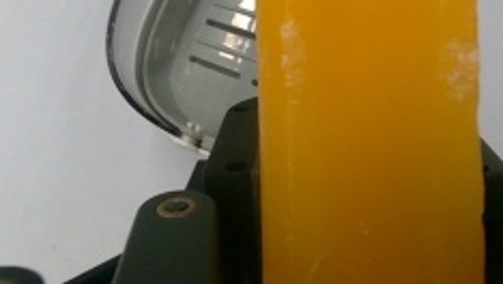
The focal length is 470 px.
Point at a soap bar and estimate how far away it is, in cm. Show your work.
Location: (372, 196)
Edge pixels: (262, 150), (479, 145)
Span in the image = √((479 − 262)² + (150 − 145)²) = 217 px
Real span ≈ 3.4 cm
Depth = focal length × real span ÷ span in the image = 470 × 3.4 ÷ 217 = 7.4 cm
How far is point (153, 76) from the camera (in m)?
0.18
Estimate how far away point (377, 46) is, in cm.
7.2
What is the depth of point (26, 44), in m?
0.23
